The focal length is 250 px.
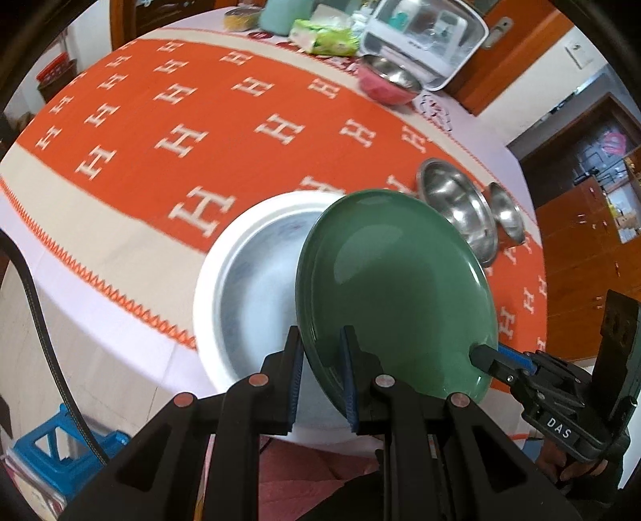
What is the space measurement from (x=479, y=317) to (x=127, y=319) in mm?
294

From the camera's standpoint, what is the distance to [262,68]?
297 mm

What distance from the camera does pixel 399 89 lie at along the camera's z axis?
29.9 cm

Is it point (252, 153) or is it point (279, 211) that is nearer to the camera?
point (279, 211)

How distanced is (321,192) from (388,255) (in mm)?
98

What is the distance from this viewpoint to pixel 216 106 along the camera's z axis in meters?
0.245

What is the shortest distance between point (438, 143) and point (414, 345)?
0.398m

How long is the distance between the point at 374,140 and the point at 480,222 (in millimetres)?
190

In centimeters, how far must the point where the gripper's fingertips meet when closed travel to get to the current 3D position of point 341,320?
1.5

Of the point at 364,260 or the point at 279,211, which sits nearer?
the point at 364,260

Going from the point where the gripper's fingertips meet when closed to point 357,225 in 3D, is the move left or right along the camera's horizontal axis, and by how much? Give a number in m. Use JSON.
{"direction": "right", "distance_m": 0.025}

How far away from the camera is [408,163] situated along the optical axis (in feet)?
1.047

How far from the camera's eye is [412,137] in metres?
0.351

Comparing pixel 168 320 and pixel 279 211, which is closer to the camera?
pixel 168 320

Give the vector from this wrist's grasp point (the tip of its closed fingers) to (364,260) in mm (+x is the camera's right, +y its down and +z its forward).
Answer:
(29, -42, 27)

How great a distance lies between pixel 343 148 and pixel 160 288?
10.18 inches

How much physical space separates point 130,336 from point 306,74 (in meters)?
0.443

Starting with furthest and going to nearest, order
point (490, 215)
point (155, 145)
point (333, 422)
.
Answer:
point (490, 215) → point (155, 145) → point (333, 422)

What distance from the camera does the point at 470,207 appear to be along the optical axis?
0.296 metres

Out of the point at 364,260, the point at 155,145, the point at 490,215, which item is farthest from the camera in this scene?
the point at 490,215

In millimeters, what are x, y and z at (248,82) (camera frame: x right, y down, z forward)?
(-104, -277, 275)

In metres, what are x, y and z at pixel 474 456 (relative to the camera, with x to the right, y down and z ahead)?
(0.041, 0.049, 0.041)

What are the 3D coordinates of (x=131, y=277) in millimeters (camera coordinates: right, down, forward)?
(-160, 6, 166)

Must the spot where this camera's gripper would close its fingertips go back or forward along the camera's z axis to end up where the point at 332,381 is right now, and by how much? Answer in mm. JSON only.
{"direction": "back", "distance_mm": 23}

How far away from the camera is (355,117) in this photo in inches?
12.50

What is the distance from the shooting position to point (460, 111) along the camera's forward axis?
1.670 feet

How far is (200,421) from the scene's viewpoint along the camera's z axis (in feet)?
0.204
